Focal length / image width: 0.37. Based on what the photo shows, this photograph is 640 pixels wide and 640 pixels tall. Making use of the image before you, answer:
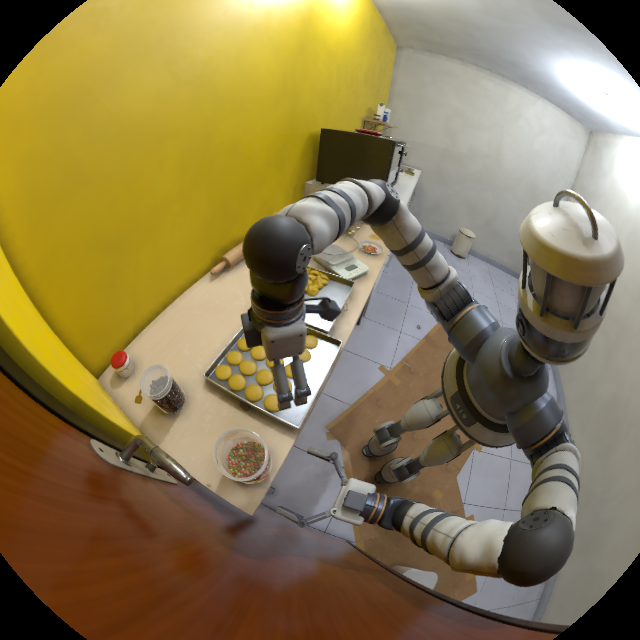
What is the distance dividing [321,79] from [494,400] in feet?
5.37

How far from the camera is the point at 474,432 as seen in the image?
0.45 meters

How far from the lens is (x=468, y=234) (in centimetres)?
254.9

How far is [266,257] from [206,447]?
478 millimetres

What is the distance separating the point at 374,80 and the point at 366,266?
217.7cm

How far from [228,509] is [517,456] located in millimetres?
1810

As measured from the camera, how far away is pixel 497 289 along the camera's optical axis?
242.7cm

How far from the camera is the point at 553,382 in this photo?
1505 millimetres

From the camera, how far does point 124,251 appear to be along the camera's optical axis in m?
0.49

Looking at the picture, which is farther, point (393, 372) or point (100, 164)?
point (393, 372)

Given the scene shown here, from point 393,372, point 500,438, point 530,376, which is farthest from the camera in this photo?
point 393,372

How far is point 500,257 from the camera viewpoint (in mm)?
2729

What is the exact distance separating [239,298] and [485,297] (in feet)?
8.61

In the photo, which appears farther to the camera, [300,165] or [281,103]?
[300,165]

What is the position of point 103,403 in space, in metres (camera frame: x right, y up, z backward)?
(-0.462, -0.178, -0.337)

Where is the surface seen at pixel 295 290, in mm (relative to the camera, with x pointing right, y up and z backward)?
(-25, 30, -238)

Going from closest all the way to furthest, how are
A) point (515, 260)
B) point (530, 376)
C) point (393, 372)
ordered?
point (530, 376) < point (393, 372) < point (515, 260)

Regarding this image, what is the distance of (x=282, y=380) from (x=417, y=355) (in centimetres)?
153.2

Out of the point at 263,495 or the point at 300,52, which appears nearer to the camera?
the point at 263,495

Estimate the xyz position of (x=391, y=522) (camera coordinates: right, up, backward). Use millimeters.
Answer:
(127, -361, -303)

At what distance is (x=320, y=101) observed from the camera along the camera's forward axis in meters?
0.98

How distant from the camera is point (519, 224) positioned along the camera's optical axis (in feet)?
7.49

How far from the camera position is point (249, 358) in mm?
627
